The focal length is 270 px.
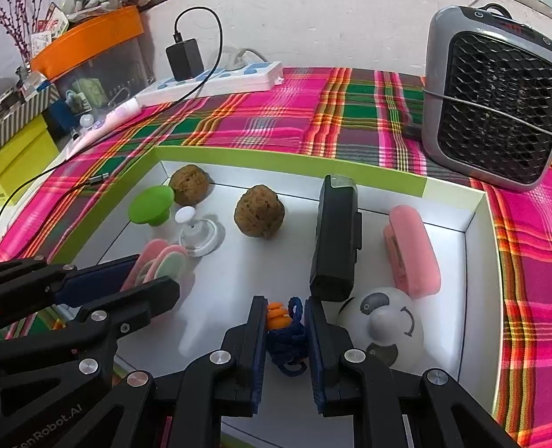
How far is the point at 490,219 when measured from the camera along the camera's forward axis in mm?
105

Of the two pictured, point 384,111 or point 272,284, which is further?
point 384,111

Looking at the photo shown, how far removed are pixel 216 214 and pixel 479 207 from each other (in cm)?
16.6

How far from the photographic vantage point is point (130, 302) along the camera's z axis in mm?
104

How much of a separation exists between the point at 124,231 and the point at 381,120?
0.848ft

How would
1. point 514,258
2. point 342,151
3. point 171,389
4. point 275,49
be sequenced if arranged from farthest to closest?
1. point 275,49
2. point 342,151
3. point 514,258
4. point 171,389

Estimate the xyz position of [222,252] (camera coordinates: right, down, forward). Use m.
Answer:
(-0.032, 0.017, 0.160)

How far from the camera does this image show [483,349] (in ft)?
0.255

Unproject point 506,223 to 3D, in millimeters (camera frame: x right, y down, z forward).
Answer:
(161, -3, 139)

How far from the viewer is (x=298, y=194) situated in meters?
0.177

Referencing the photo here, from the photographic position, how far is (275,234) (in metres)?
0.163

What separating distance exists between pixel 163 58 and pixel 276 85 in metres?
0.359

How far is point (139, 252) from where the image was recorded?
0.170 m

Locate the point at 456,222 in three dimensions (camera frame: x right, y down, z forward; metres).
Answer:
(0.109, -0.002, 0.138)

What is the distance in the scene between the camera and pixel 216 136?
265mm

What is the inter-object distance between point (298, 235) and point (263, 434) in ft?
0.359

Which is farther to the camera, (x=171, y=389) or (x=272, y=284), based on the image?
(x=272, y=284)

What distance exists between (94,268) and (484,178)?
264mm

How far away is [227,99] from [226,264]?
0.269 metres

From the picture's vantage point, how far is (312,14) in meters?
0.372

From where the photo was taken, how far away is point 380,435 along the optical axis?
0.044 metres

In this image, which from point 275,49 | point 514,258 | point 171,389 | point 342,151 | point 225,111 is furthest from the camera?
point 275,49

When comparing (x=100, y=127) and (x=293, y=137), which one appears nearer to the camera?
(x=293, y=137)
